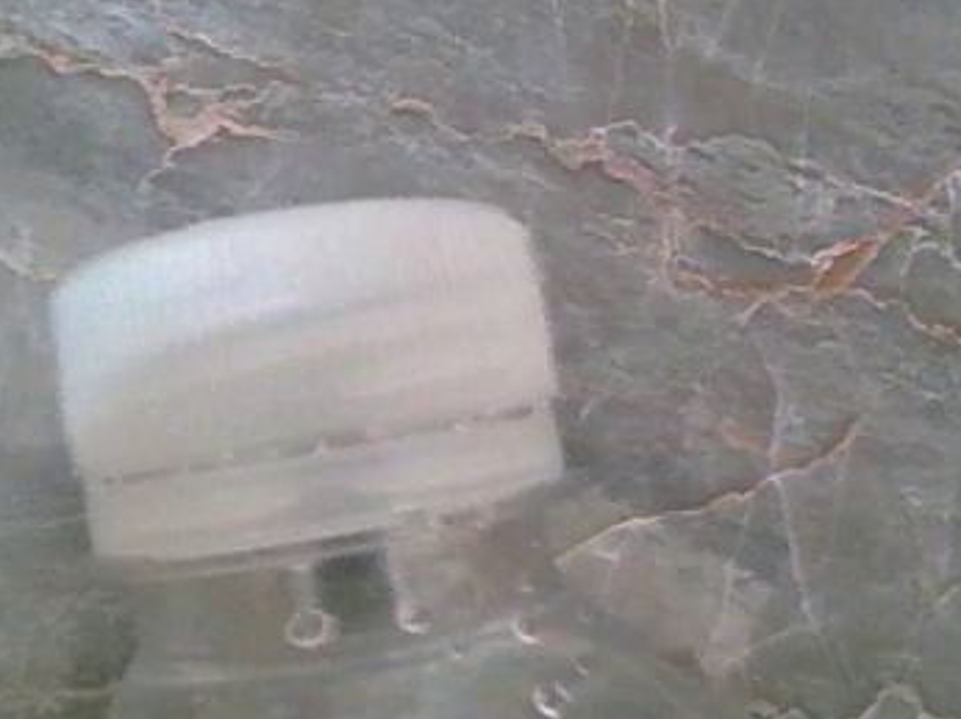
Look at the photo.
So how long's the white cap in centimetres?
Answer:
3.9
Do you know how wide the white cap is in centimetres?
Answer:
2.4
